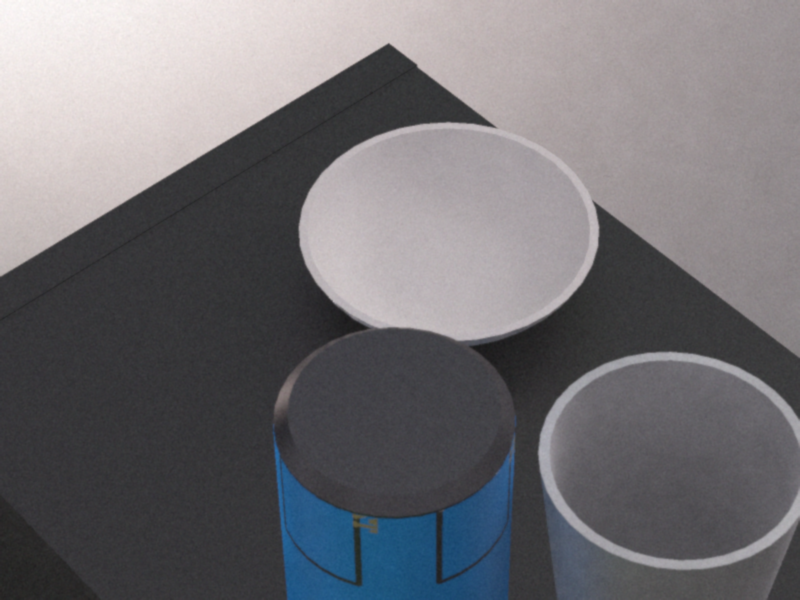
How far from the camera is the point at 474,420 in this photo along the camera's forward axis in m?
0.62

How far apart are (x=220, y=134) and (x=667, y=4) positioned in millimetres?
294

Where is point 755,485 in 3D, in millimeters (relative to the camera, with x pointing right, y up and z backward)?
(104, -54, -675)

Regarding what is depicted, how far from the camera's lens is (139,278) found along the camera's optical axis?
0.82 meters

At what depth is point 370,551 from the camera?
24.36 inches

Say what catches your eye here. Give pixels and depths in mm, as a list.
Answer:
- bowl (449, 231): 830 mm

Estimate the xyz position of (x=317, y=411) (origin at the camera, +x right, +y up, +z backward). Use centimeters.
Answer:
(-2.2, -3.0, -62.4)

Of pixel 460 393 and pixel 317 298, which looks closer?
pixel 460 393

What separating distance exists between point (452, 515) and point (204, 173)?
0.915ft

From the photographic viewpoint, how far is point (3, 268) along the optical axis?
151.4 cm

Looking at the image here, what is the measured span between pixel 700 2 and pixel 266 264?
486 mm

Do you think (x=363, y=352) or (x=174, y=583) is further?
(x=174, y=583)

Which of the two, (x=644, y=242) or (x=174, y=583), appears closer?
(x=174, y=583)

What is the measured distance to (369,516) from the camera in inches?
23.90

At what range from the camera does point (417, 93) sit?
2.900 ft

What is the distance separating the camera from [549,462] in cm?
63.9

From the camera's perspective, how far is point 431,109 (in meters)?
0.88

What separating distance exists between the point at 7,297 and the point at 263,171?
10.8 centimetres
